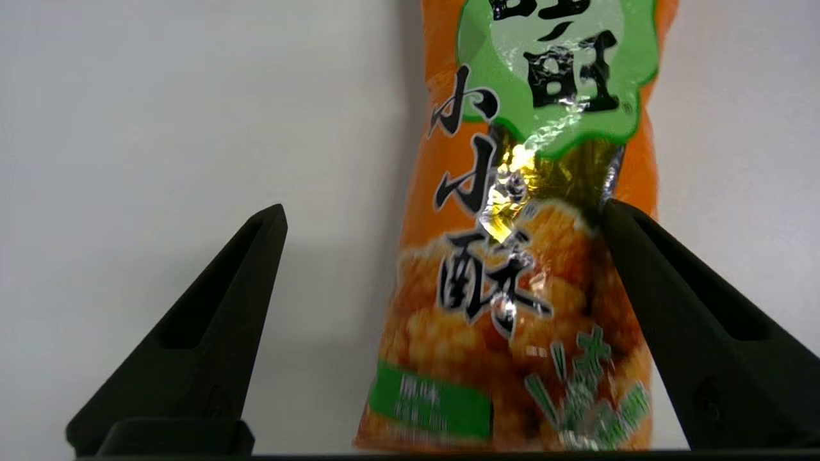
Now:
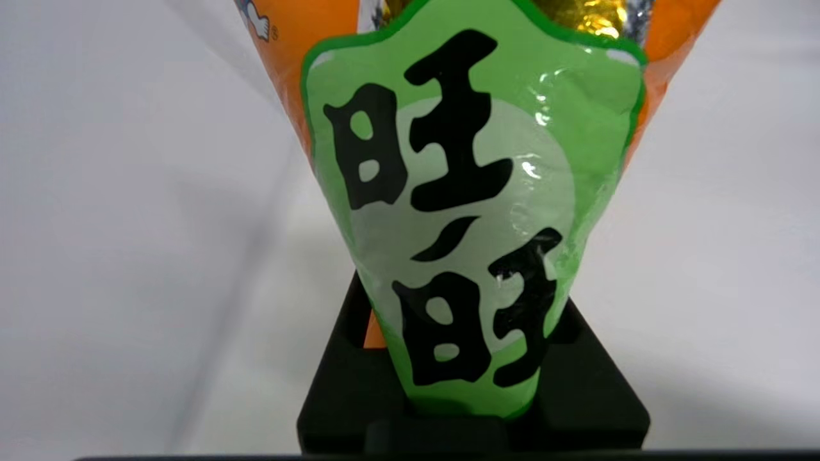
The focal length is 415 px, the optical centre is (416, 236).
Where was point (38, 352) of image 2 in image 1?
out of view
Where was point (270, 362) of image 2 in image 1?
out of view
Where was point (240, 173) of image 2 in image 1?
out of view
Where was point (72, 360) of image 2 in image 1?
out of view
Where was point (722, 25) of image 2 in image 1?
out of view
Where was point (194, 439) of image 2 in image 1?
out of view
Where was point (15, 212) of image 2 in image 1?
out of view
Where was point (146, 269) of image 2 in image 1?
out of view
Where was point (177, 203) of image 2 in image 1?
out of view
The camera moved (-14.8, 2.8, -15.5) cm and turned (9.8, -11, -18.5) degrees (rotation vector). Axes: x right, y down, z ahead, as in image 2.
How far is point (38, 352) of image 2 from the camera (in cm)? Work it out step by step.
Match in image 1: out of view, so can't triangulate
Estimated depth ≈ 28.6 cm
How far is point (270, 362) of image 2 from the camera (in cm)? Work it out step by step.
Match in image 1: out of view, so can't triangulate
Estimated depth ≈ 41.4 cm
